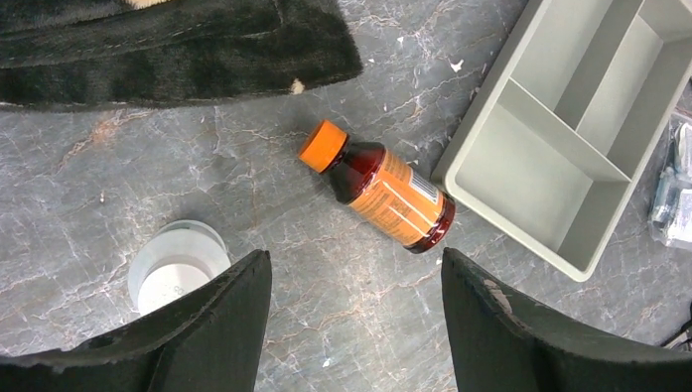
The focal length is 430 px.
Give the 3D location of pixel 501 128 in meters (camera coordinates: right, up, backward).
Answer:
(0.118, 0.051, -0.320)

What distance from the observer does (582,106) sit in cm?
31.3

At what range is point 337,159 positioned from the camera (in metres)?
0.250

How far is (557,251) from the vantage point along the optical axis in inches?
13.38

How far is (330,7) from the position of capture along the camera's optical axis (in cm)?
27.1

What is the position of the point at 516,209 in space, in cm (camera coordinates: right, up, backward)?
(13.2, -1.1, -32.7)

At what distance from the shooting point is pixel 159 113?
0.254m

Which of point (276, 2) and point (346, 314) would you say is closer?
point (276, 2)

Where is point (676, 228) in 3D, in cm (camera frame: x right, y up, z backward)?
(28.8, -2.9, -36.0)

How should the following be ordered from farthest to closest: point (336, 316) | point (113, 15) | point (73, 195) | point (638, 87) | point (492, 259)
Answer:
point (638, 87)
point (492, 259)
point (336, 316)
point (73, 195)
point (113, 15)

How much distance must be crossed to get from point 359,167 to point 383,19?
111 mm

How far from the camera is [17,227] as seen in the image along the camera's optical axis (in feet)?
0.779

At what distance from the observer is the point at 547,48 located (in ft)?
1.075

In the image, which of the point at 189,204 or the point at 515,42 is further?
the point at 515,42

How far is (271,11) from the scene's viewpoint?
0.255 meters

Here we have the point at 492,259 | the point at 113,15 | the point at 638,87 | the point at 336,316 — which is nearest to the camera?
the point at 113,15

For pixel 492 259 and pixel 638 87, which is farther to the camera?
pixel 638 87

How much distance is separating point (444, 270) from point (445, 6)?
227 millimetres

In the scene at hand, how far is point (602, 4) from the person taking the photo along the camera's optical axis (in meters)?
0.341

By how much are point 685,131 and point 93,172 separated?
0.460 meters

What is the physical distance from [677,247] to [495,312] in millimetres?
399

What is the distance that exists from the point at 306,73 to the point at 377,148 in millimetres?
65

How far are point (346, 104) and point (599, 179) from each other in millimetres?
217
